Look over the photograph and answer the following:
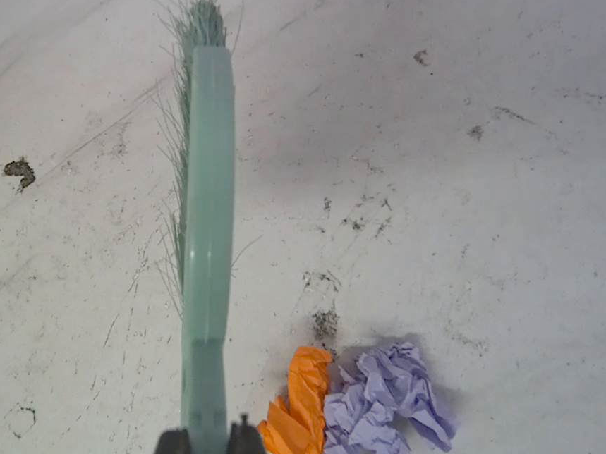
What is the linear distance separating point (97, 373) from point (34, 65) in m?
0.240

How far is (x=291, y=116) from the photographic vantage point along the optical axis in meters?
0.322

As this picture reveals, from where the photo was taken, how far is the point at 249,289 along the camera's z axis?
306 millimetres

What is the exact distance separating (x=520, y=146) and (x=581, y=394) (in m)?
0.124

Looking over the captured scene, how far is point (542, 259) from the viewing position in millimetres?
293

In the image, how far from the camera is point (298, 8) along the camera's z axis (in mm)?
335

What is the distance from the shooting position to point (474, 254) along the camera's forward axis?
0.297 metres

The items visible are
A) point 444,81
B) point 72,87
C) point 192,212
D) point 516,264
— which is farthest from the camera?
point 72,87

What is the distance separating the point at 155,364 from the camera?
11.96 inches

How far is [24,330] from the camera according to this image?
1.038 feet

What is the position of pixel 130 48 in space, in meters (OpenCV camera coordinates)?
(-0.135, -0.131, 0.346)

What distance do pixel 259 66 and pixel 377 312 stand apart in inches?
6.74

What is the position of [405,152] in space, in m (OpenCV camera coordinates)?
(0.060, -0.044, 0.310)

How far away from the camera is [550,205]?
0.975ft

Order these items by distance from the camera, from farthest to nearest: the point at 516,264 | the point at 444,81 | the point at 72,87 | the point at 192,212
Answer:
the point at 72,87 → the point at 444,81 → the point at 516,264 → the point at 192,212

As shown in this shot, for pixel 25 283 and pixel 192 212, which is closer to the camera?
pixel 192 212

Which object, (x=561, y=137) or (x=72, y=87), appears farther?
(x=72, y=87)

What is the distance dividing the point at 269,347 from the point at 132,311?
0.095 metres

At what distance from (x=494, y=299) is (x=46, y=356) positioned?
0.932 ft

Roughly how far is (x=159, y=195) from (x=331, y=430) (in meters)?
0.174

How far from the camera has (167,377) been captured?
0.302 m

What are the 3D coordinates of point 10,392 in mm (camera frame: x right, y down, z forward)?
(-205, 110, 310)
